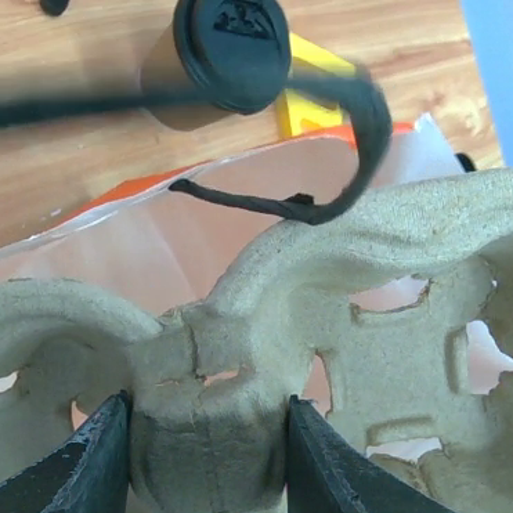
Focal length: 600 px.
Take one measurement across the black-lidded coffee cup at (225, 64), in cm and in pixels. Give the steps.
Real span ≈ 10.5 cm
Edges: (143, 64), (289, 64)
Span in the image = 289 − 143 = 146 px
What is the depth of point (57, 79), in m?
0.423
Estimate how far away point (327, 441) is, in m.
0.110
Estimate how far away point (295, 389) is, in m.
0.142
